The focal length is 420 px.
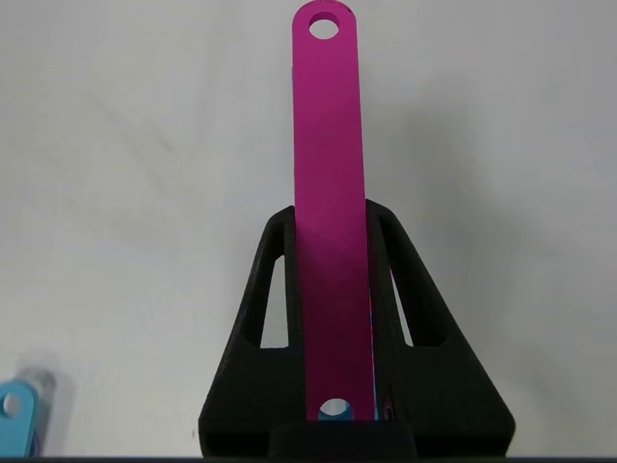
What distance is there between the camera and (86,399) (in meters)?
0.179

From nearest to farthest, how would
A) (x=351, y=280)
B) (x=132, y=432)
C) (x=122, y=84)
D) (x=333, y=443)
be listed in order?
1. (x=333, y=443)
2. (x=351, y=280)
3. (x=132, y=432)
4. (x=122, y=84)

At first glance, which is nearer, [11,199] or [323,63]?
[323,63]

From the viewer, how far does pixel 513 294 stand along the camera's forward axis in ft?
0.617

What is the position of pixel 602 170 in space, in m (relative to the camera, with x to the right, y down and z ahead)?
(0.137, -0.029, 0.198)

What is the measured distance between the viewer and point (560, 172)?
198 mm

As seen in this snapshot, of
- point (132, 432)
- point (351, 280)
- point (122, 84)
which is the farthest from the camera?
point (122, 84)

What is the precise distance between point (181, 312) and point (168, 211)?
0.047m

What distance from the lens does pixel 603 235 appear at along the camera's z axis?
0.193m

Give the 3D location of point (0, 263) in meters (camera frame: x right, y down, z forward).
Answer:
(-0.142, 0.015, 0.188)

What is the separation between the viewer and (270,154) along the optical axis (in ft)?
0.646

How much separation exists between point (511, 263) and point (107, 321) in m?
0.184

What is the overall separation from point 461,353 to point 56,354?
0.175 metres

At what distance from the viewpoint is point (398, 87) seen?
20.3cm

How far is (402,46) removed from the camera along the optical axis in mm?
206

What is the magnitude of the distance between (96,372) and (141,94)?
131 millimetres

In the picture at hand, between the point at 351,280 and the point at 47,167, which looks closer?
the point at 351,280

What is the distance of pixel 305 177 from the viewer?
0.123 meters

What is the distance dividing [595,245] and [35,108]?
10.71 inches

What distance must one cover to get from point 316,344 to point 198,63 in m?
0.153

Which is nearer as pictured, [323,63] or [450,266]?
[323,63]

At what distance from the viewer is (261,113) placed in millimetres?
200

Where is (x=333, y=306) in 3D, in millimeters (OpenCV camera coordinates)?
(7, 21, 118)
